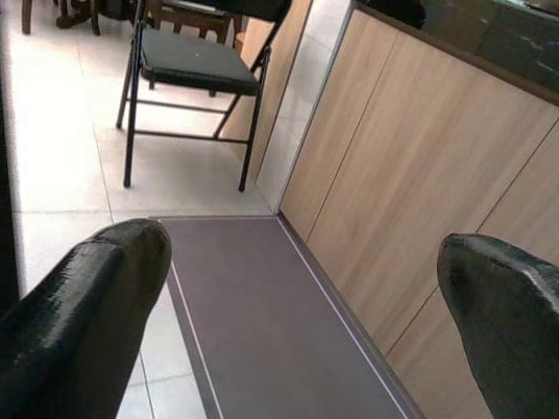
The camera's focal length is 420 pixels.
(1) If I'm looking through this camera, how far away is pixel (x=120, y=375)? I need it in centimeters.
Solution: 7.4
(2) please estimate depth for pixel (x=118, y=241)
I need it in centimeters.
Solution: 7.8
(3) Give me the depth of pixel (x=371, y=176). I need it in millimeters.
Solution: 1149
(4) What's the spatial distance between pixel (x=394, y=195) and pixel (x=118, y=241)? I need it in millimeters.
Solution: 1050
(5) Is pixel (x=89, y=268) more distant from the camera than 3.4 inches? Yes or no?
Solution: No.
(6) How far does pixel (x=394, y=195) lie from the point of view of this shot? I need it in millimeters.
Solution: 1077
